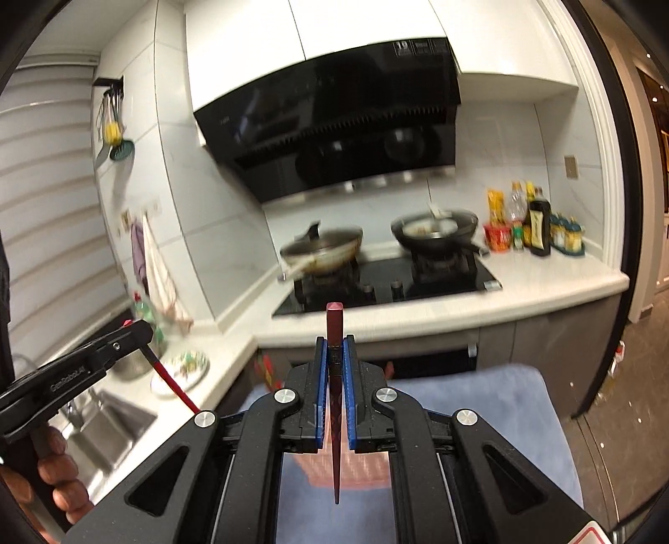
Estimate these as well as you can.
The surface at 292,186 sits 1.061m from the camera.
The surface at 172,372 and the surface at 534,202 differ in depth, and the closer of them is the surface at 172,372.
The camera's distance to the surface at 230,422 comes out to 0.067m.
